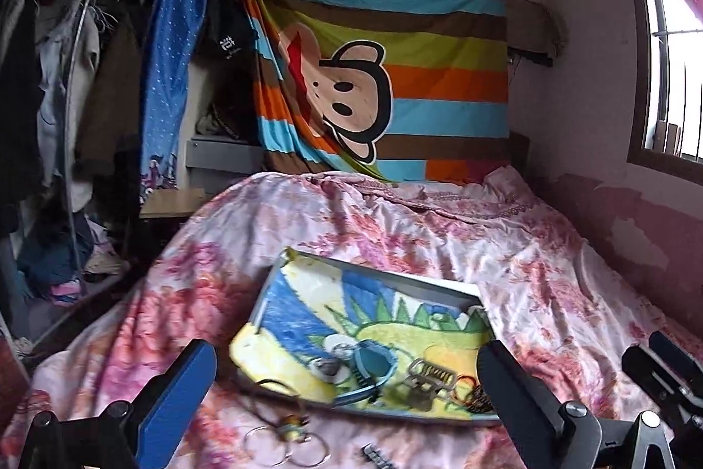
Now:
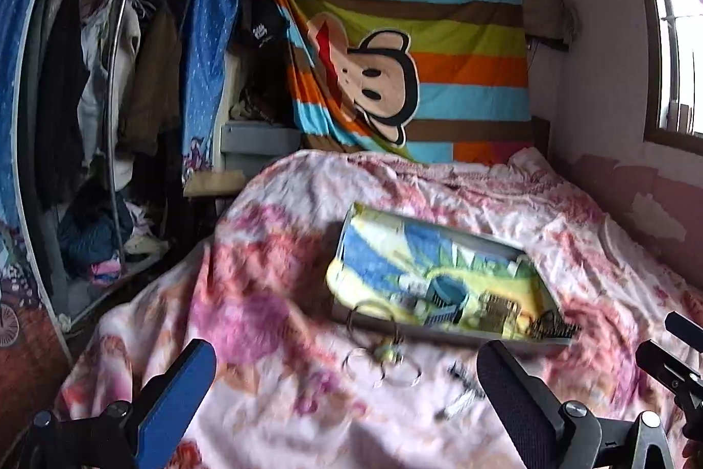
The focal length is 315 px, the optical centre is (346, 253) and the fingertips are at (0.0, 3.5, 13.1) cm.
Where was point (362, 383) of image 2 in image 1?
[262, 463]
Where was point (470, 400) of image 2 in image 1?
out of view
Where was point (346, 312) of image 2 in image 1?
[253, 385]
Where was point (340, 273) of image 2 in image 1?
[252, 339]
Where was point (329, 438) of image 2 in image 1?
out of view
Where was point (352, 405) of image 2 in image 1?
out of view
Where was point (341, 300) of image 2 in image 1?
[247, 372]
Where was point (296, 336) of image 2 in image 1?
[199, 409]
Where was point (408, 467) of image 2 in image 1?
out of view
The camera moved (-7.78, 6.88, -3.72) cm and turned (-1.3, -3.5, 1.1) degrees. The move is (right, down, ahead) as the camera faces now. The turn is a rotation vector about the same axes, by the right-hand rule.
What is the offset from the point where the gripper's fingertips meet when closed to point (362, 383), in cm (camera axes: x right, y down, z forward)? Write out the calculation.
In image 1: (262, 463)
Lens distortion: too large to triangulate
Estimated depth ≈ 29.3 cm
Right of the camera ≈ 1.5 cm
Down from the camera ≈ 12.9 cm
Offset = (right, down, depth) - fingertips = (1.5, 12.9, 29.3) - (0.0, 3.5, 13.1) = (1.5, 9.4, 16.2) cm
If I closed now, would that point be between the fingertips? no
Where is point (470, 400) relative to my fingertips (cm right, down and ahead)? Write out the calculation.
In image 1: out of view, so can't triangulate
Estimated depth ≈ 29.6 cm
Right of the camera ≈ 13.4 cm
Down from the camera ≈ 15.9 cm
Offset = (right, down, depth) - fingertips = (13.4, 15.9, 29.6) - (0.0, 3.5, 13.1) = (13.4, 12.4, 16.5) cm
If I closed now, would that point be between the fingertips? no
